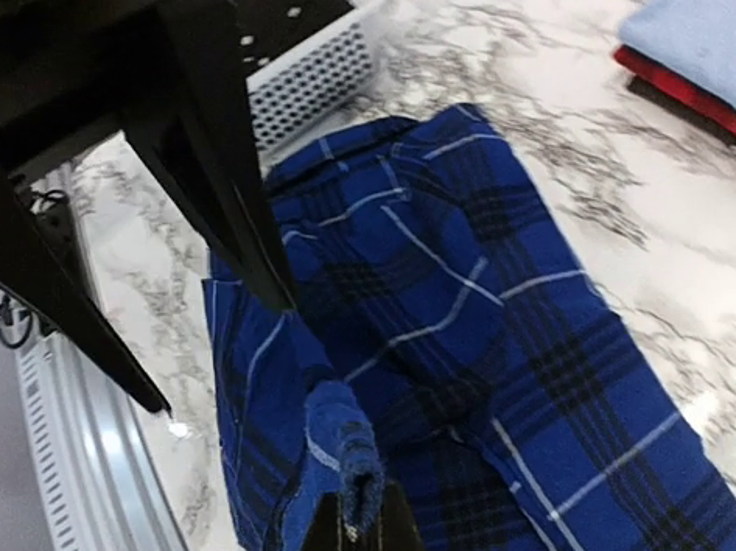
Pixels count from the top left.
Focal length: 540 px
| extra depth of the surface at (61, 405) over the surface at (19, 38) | 350 mm |
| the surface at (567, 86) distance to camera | 436 mm |
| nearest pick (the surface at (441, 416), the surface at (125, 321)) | the surface at (441, 416) |
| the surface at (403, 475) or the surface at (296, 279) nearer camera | the surface at (403, 475) |
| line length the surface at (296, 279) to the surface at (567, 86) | 292 mm |
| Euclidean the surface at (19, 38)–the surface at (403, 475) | 283 mm |
